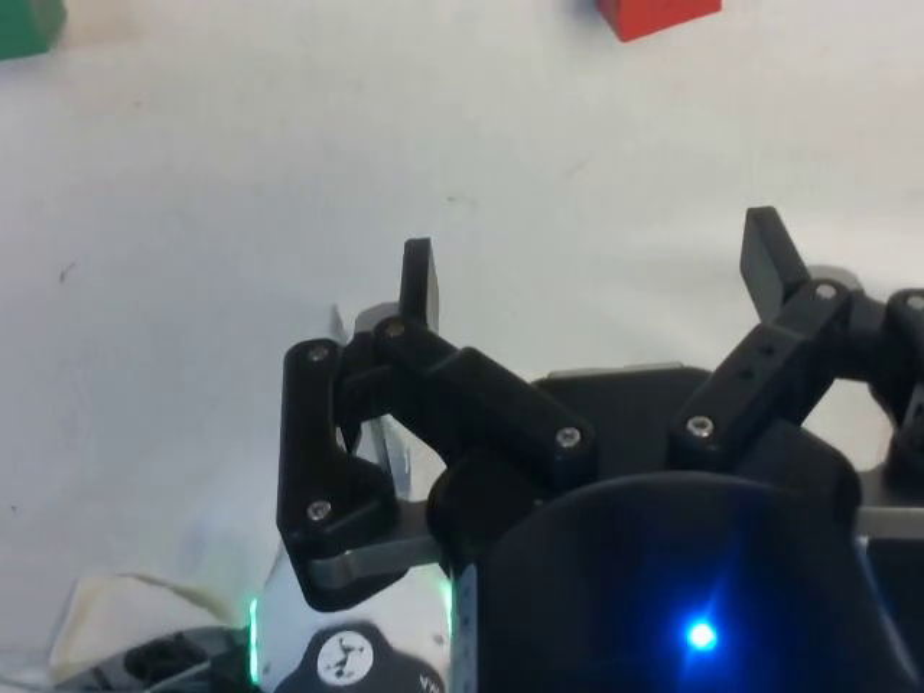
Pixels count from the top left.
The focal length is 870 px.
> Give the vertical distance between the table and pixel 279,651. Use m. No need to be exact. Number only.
0.09
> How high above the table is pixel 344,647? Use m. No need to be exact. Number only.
0.11
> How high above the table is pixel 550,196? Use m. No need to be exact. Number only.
0.00
